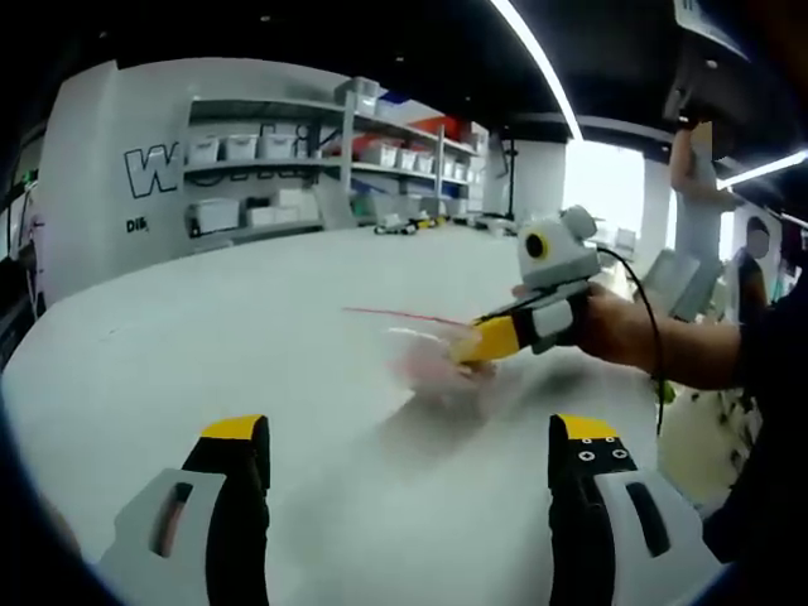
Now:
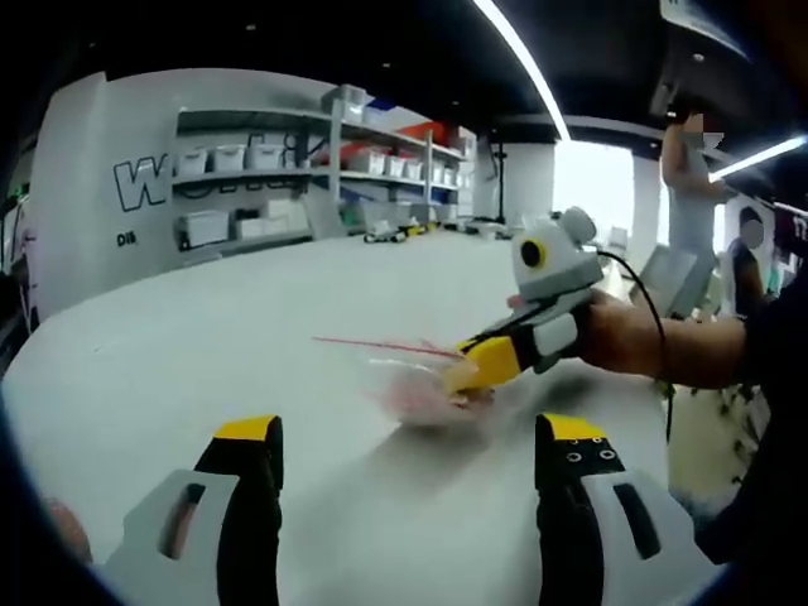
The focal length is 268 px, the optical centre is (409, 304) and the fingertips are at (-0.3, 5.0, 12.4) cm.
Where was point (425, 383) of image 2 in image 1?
[435, 352]
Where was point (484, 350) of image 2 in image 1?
[487, 327]
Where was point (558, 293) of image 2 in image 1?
[557, 283]
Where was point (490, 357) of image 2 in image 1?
[493, 335]
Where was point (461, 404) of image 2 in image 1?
[466, 374]
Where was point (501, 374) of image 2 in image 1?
[502, 351]
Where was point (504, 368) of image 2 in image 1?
[505, 345]
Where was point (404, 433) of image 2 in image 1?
[414, 406]
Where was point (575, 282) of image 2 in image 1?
[573, 274]
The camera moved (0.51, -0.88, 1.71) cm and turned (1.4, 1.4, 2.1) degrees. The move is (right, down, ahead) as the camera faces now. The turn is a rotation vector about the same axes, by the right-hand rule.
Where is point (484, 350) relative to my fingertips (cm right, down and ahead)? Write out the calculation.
Match in image 1: (487, 327)
Lens distortion: too large to triangulate
Depth by eye ≈ 15.4 cm
Right of the camera ≈ 4.5 cm
Down from the camera ≈ 2.8 cm
Offset = (right, down, depth) - fingertips = (4.5, 2.8, 15.4) - (-0.3, 5.0, 12.4) = (4.8, -2.2, 3.0) cm
Would the fingertips close on that exact spot? no
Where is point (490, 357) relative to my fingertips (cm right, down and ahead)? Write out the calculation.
Match in image 1: (493, 335)
Lens distortion: small
With the camera's turn undone = (493, 335) rotated by (-1.4, -1.4, -2.1) degrees = (487, 338)
Disparity in y = 338 - 357 = -19 px
Pixels from centre = 338 - 304 = 34 px
Depth = (focal length * move down - pixels from centre * move ahead) / disparity = (268 * (-0.88) - 34 * 1.71) / (-19) = (-235.84 - 58.14) / (-19) = -293.98 / (-19) = 15.5 cm
Right of the camera ≈ 4.9 cm
Down from the camera ≈ 3.3 cm
Offset = (right, down, depth) - fingertips = (4.9, 3.3, 15.5) - (-0.3, 5.0, 12.4) = (5.2, -1.7, 3.1) cm
Would the fingertips close on that exact spot? no
